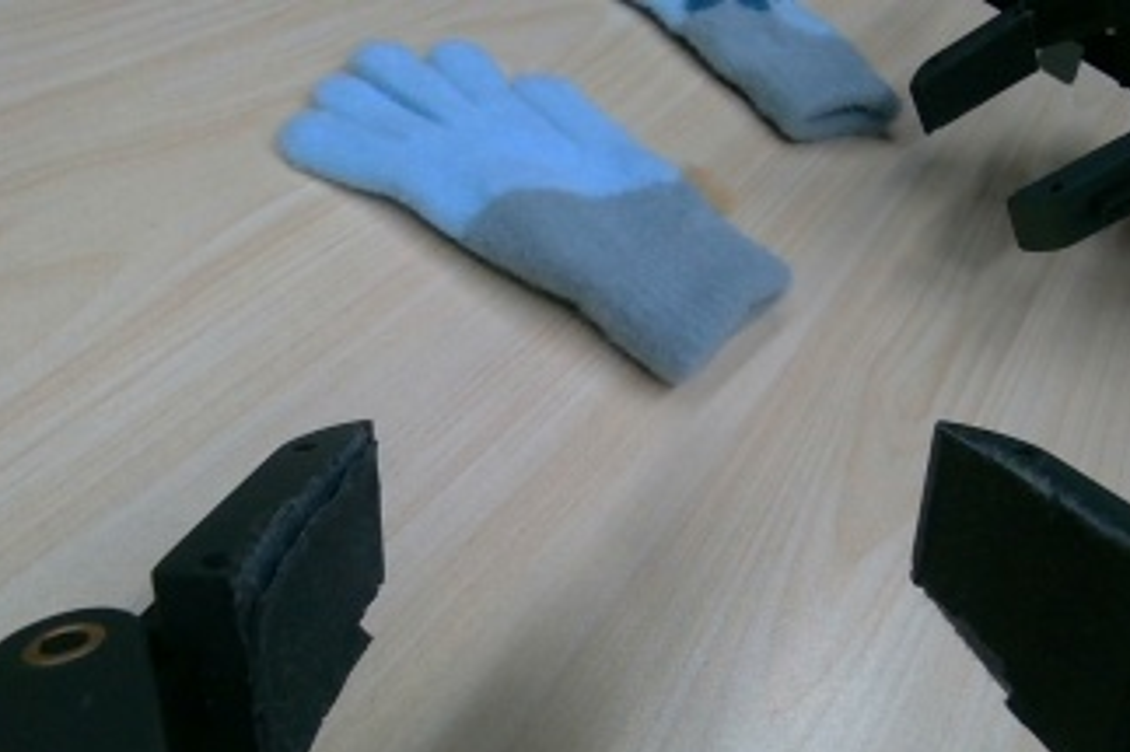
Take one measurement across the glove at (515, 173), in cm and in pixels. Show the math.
Actual span ~ 13.2 cm
Endpoints: (340, 71), (755, 312)
Span in pixels = sqrt((755 - 340)**2 + (312 - 71)**2) = 480 px
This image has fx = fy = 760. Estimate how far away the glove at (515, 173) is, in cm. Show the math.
Distance = focal length * actual span / span in pixels = 760 * 13.2 / 480 = 20.9 cm
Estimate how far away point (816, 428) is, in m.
0.19
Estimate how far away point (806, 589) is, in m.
0.17
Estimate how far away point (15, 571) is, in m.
0.13
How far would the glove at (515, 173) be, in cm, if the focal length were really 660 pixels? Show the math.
Distance = focal length * actual span / span in pixels = 660 * 13.2 / 480 = 18.1 cm
